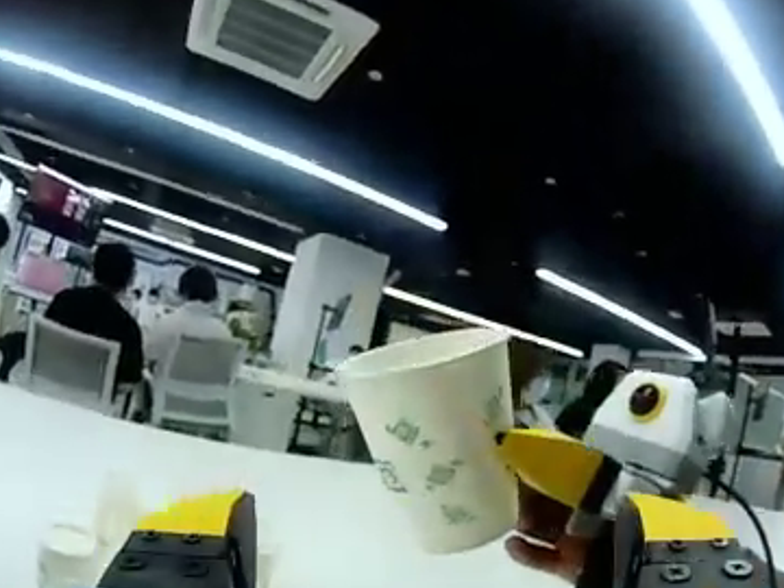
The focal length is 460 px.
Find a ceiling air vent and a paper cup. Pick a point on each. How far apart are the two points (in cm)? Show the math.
Ceiling air vent: pixel (264, 27), depth ≈ 203.6 cm
Paper cup: pixel (430, 397), depth ≈ 15.8 cm
Gap in the image plane ≈ 172.5 cm
Depth gap = 203.6 - 15.8 = 187.8 cm
Straight-line distance = √(gap in the image plane² + depth gap²) = √(172.5² + 187.8²) = 255.0 cm
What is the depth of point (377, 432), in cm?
16.7
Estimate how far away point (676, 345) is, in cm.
539.2
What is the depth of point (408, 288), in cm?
536.4
